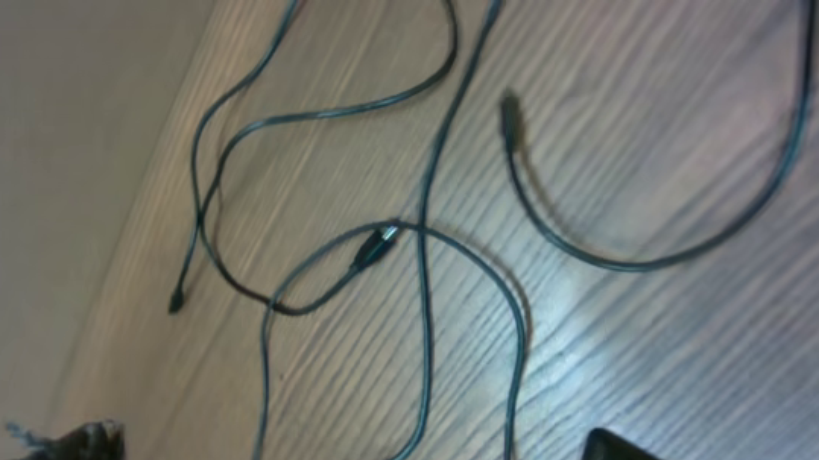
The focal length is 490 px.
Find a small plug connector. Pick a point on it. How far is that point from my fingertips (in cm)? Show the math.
Where the fingertips would meet: at (354, 452), depth ≈ 9.5 cm
Small plug connector: at (382, 240), depth ≈ 34.0 cm
Ahead = object depth − fingertip depth = 34.0 − 9.5 = 24.5 cm
Right of the fingertips ≈ 1.8 cm
Down from the fingertips ≈ -5.6 cm
Straight-line distance = √(ahead² + right² + down²) = √(24.5² + 1.8² + (-5.6)²) = 25.2 cm
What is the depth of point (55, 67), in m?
0.374
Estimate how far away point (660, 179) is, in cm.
25.5
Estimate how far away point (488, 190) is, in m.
0.304
